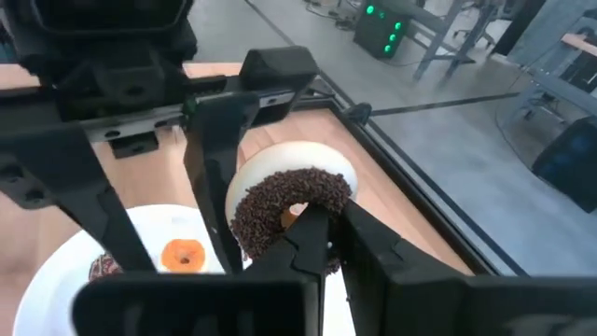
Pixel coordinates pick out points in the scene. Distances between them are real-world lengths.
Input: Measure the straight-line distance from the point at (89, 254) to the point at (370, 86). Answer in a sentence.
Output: Between the point at (89, 254) and the point at (370, 86), the distance is 2.73 metres.
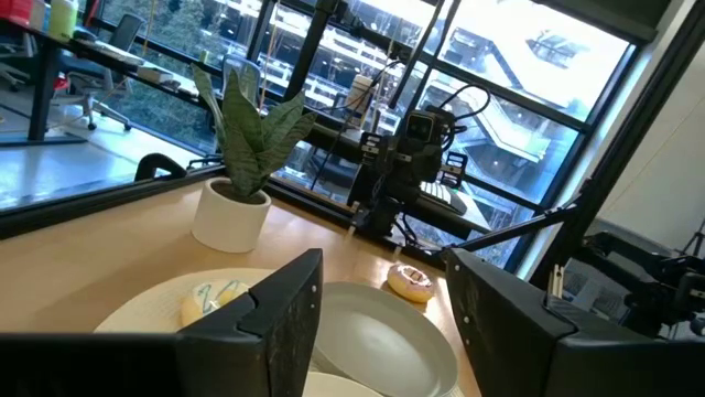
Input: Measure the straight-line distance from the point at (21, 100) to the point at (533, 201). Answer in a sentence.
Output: Between the point at (21, 100) and the point at (533, 201), the distance is 4.66 metres.
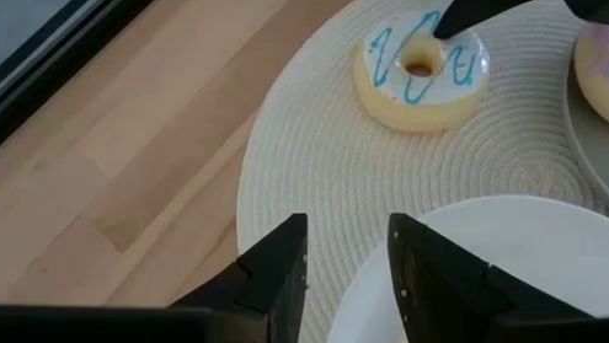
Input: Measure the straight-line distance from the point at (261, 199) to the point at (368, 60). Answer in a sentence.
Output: Between the point at (261, 199) and the point at (368, 60), the distance is 0.11 metres.
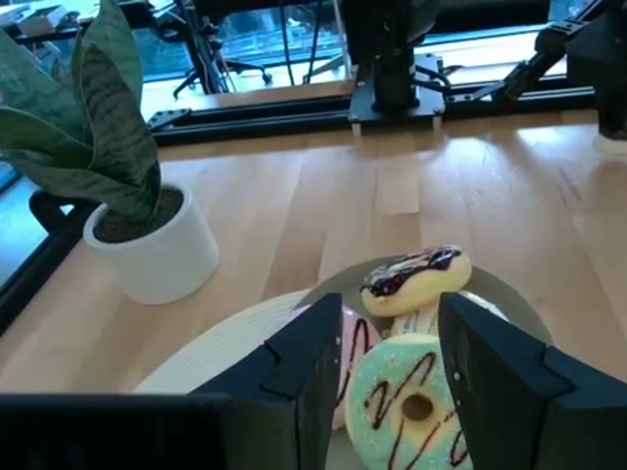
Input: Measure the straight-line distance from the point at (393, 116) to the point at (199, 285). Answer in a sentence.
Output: Between the point at (393, 116) and the point at (199, 285), the distance is 0.32 metres.
